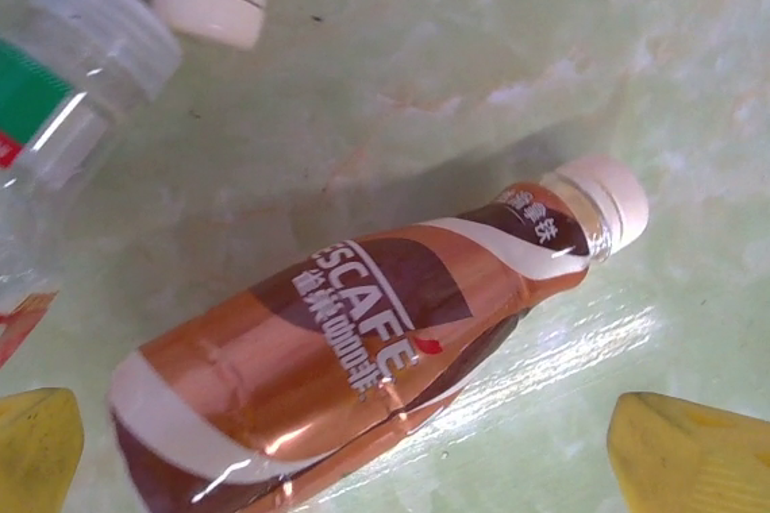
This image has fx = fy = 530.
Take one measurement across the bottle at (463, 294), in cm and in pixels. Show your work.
Actual span ≈ 16.1 cm
Endpoints: (130, 475), (644, 197)
Apparent span = √((644 − 130)² + (475 − 197)²) = 584 px
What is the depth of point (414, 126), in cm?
18.6
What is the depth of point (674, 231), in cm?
19.6
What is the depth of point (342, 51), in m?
0.182
